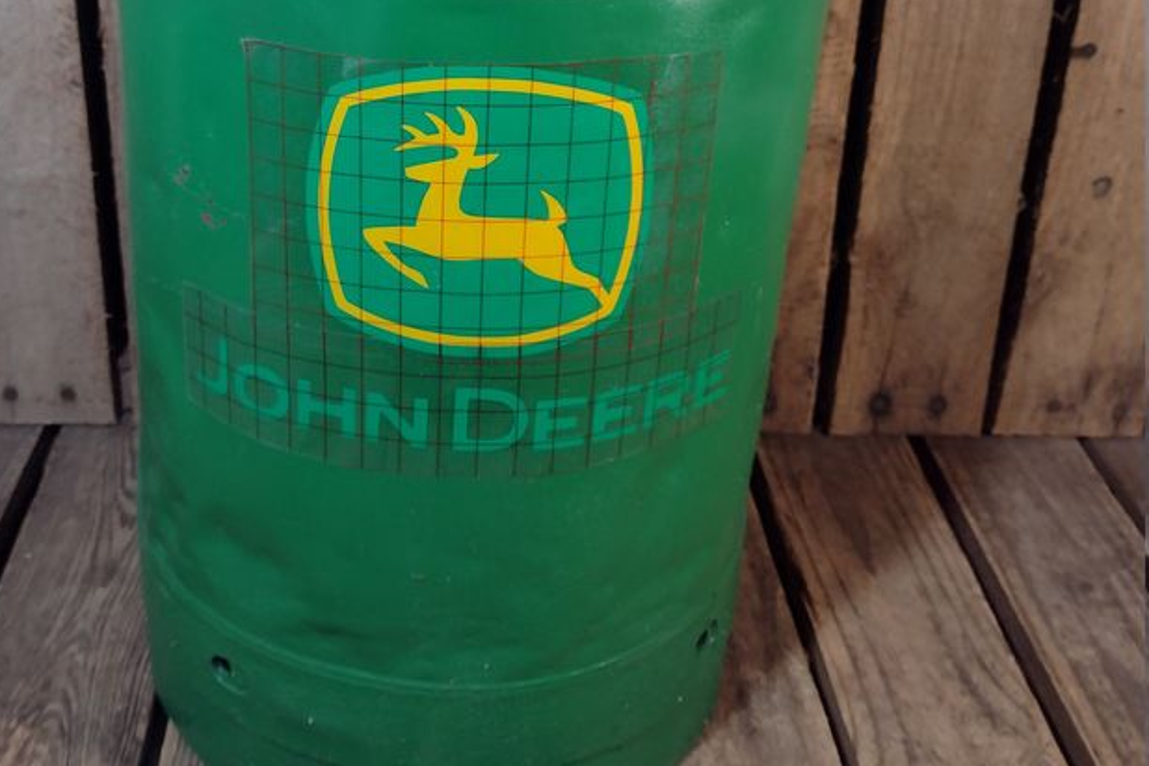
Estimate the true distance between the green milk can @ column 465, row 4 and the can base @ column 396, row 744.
about 345 millimeters
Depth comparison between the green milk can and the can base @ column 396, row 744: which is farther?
the can base
